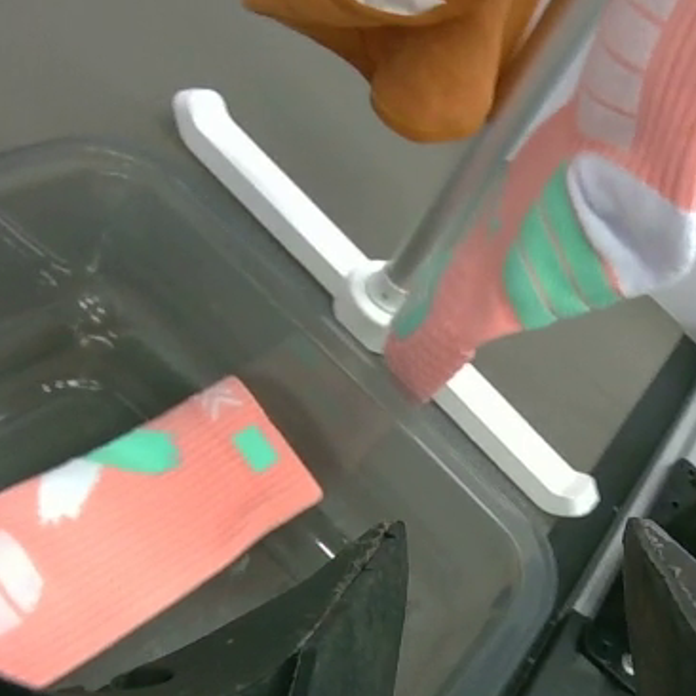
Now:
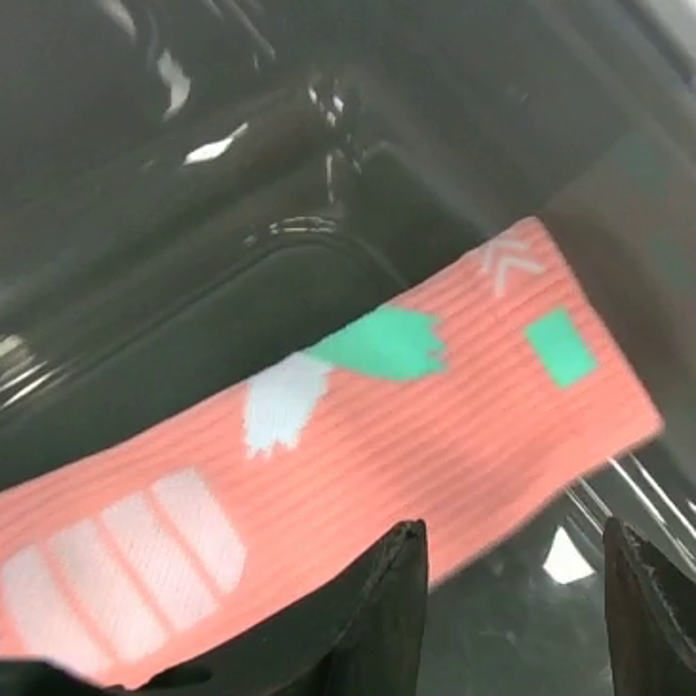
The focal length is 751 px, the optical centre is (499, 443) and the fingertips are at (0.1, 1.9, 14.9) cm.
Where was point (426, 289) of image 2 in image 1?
[165, 417]
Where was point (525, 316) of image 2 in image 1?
[231, 431]
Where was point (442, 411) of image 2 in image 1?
[179, 490]
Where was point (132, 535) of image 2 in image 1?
out of view
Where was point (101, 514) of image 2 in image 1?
out of view
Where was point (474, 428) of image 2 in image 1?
[202, 500]
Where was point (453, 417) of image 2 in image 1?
[187, 493]
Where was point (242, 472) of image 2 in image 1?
[38, 532]
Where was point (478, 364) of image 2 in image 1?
[202, 461]
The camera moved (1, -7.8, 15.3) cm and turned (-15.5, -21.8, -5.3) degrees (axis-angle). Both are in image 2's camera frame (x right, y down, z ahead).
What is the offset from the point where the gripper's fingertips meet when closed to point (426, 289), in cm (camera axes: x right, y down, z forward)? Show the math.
In image 1: (165, 417)
Lens distortion: small
Corrected for the turn = (165, 417) rotated by (15.5, 21.8, 5.3) degrees = (476, 199)
Shift in y = 199 - 289 = -90 px
Pixels from centre = 199 - 443 = -244 px
Depth = (focal length × move down - pixels from centre × move ahead) / shift = (751 × (-7.8) - (-244) × 15.3) / (-90) = (-5857.8 - (-3733.2)) / (-90) = -2124.6 / (-90) = 23.6 cm
Right of the camera = (x - centre x) × depth / focal length = (426 - 499) × 23.6 / 751 = -2.3 cm
Down from the camera = (y - centre y) × depth / focal length = (289 - 443) × 23.6 / 751 = -4.8 cm
From the fingertips = (right, down, depth) - fingertips = (-2.3, -4.8, 23.6) - (0.1, 1.9, 14.9) = (-2.4, -6.7, 8.7) cm
If I closed now, would that point be between the fingertips? no
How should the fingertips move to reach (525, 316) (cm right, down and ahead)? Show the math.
In image 1: (231, 431)
Lens distortion: small
Corrected for the turn = (231, 431) rotated by (15.5, 21.8, 5.3) degrees = (535, 215)
Shift in y = 215 - 316 = -101 px
Pixels from centre = 215 - 443 = -228 px
Depth = (focal length × move down - pixels from centre × move ahead) / shift = (751 × (-7.8) - (-228) × 15.3) / (-101) = (-5857.8 - (-3488.4)) / (-101) = -2369.4 / (-101) = 23.5 cm
Right of the camera = (x - centre x) × depth / focal length = (525 - 499) × 23.5 / 751 = 0.8 cm
Down from the camera = (y - centre y) × depth / focal length = (316 - 443) × 23.5 / 751 = -4.0 cm
From the fingertips = (right, down, depth) - fingertips = (0.8, -4.0, 23.5) - (0.1, 1.9, 14.9) = (0.7, -5.9, 8.6) cm
If I closed now, would that point be between the fingertips? no
